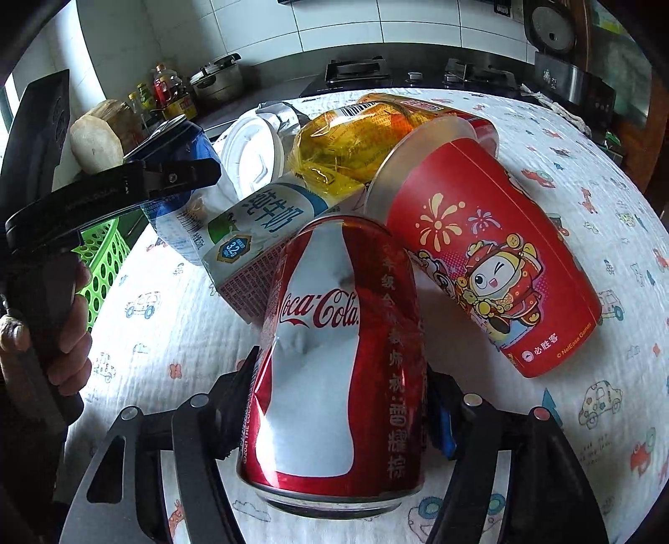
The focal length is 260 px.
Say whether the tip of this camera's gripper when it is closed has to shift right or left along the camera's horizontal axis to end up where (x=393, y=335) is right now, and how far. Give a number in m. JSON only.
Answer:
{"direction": "right", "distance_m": 0.018}

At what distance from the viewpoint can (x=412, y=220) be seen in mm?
107

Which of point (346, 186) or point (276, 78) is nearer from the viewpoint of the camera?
point (346, 186)

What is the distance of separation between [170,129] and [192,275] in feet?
0.39

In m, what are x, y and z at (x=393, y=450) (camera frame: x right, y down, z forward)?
(0.017, 0.047, 0.061)

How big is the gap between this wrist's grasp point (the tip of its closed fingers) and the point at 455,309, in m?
0.07

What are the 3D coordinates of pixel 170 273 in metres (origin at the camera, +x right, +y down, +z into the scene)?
(-0.150, -0.011, 0.202)

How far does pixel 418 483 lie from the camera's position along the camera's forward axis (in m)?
0.06

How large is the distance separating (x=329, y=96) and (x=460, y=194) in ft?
1.75

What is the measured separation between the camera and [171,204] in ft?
0.46

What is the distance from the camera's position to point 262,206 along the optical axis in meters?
0.16

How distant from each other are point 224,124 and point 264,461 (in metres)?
0.75

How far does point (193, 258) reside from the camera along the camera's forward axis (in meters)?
0.18

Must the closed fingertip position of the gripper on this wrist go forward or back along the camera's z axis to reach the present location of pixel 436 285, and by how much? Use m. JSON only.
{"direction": "forward", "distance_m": 0.020}

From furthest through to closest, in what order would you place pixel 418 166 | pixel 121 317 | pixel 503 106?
1. pixel 503 106
2. pixel 121 317
3. pixel 418 166

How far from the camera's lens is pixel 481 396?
0.11 m

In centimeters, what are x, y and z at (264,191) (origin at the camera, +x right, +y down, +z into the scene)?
(-4.8, -6.4, 16.5)

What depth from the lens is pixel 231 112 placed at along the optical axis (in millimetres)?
624

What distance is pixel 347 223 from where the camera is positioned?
0.10 meters

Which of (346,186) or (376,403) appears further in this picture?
(346,186)

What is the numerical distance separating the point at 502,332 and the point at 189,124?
0.21 m

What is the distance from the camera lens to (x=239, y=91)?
77.0 cm

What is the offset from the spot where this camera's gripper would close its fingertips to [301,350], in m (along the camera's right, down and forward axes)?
(-0.011, -0.018, -0.057)

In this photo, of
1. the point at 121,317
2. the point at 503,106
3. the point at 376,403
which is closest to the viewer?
the point at 376,403

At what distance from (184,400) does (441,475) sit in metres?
0.15

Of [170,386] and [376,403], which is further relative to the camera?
[170,386]
